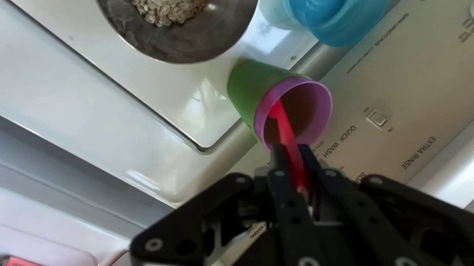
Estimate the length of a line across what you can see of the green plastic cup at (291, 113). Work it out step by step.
True size ≈ 11.2 cm
Edges: (227, 94), (326, 124)
Apparent size = √((326 − 227)² + (124 − 94)²) = 103 px
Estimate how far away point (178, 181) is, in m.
0.35
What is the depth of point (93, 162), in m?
0.29
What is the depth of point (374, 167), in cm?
29.3
